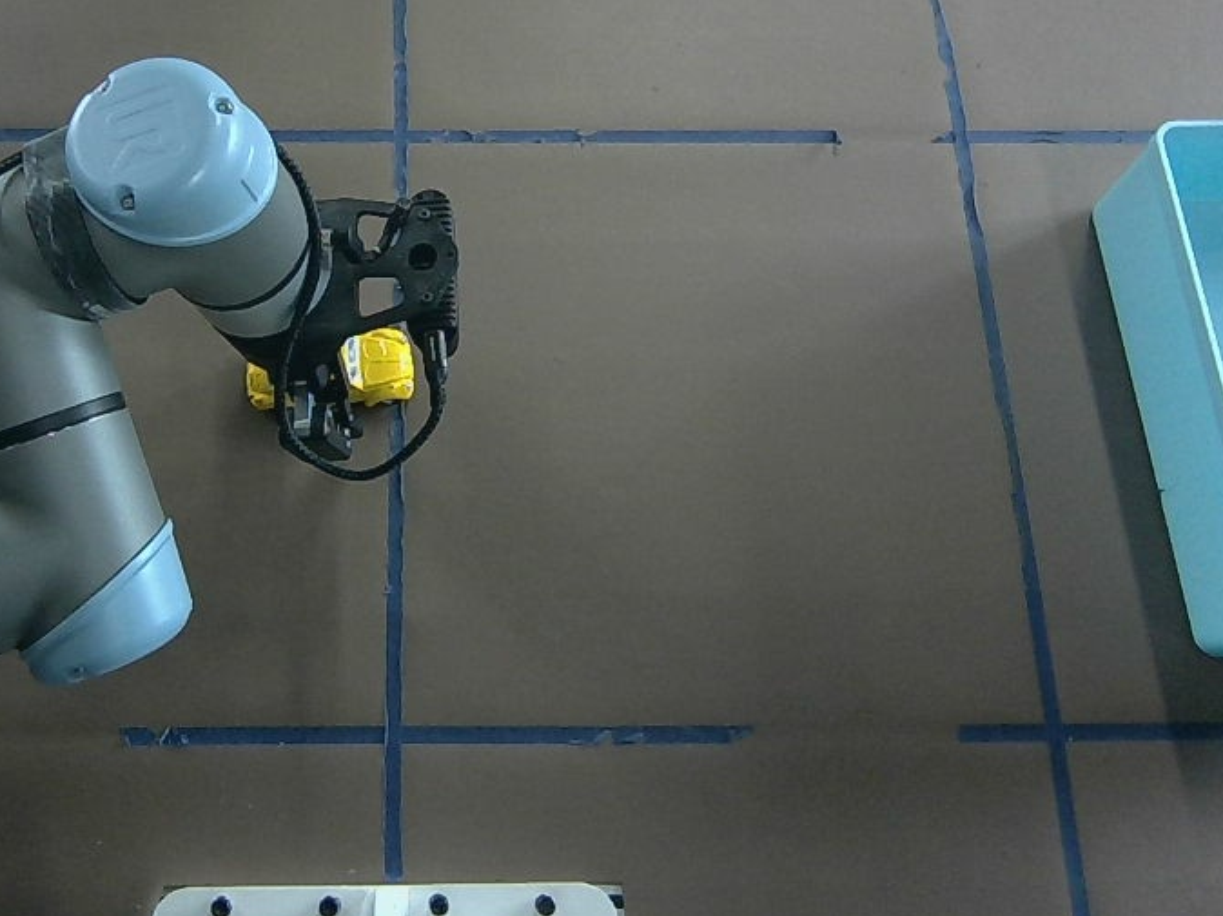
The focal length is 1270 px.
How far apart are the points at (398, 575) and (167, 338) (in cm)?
22.1
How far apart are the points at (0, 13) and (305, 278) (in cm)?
46.0
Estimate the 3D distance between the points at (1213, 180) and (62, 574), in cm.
79.1
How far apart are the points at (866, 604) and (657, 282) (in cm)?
24.3
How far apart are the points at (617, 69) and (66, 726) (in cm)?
57.4
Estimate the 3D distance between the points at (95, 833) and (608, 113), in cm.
57.1
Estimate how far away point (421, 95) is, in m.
0.91
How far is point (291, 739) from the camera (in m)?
0.76
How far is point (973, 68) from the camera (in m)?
0.93
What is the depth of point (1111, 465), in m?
0.82
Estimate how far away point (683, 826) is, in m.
0.74
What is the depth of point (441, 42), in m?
0.93
